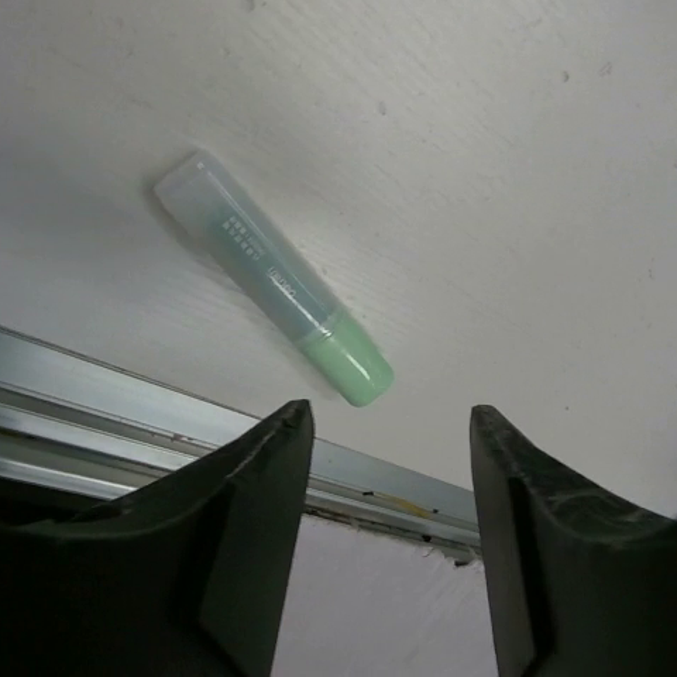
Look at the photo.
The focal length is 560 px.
Prompt: Work out how far the metal rail is from the camera's viewpoint. No need to be exact. Tell me briefly.
Response: Somewhere near 22 cm.

Prompt: Looking at this photo, what's the depth of the pale green marker? No need to be exact. Tell me briefly.
Response: Looks like 20 cm.

Prompt: Relative to the TCP, is the pale green marker off to the right?
Response: no

Prompt: Determine the left-right offset of the metal rail from the fingertips. No need to be exact. Tell me briefly.
Response: Approximately 10 cm left.

